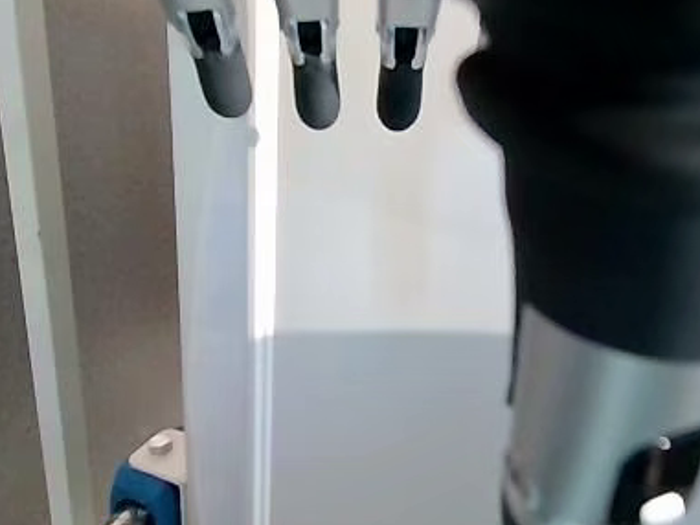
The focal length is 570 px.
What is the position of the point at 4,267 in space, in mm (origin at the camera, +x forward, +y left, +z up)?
(587, 339, -6)

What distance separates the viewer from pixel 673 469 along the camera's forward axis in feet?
0.234

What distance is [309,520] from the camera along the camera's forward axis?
0.759 ft

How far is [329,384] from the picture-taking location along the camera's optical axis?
218mm

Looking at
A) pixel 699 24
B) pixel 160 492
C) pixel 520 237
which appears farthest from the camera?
pixel 160 492

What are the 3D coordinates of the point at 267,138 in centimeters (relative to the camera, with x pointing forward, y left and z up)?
(20.7, 2.8, 4.3)

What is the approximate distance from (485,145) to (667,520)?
0.433 ft

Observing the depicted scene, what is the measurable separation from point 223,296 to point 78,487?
39.8 centimetres

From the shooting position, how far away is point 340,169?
0.664ft

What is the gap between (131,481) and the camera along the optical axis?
13.01 inches

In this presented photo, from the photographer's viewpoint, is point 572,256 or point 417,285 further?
point 417,285

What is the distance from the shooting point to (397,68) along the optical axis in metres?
0.169

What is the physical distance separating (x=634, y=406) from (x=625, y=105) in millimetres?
36

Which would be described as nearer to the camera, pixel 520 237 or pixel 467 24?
pixel 520 237

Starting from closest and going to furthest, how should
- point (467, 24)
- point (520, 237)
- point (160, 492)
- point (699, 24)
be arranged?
point (699, 24) < point (520, 237) < point (467, 24) < point (160, 492)

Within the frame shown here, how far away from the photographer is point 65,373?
0.504 meters

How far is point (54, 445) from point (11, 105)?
28.6 centimetres

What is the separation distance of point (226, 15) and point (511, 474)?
0.122 meters

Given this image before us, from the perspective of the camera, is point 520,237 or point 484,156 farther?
point 484,156

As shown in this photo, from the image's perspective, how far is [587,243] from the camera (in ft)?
0.200

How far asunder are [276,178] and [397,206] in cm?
4.5

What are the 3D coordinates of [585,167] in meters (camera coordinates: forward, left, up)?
(0.057, -0.024, 0.009)

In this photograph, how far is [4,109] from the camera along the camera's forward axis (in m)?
0.444
